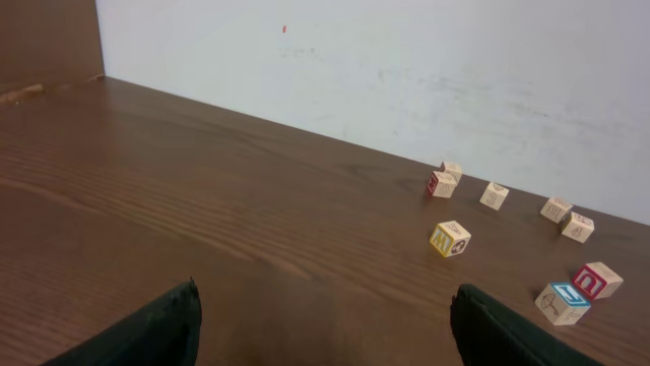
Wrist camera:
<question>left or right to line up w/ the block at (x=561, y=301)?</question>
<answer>From what I can see, right.</answer>
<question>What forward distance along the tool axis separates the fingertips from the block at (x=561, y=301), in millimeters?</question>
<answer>I'd say 172 millimeters.</answer>
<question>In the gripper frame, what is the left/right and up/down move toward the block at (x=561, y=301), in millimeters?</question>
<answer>Shift 235 millimeters to the right and 178 millimeters down.</answer>
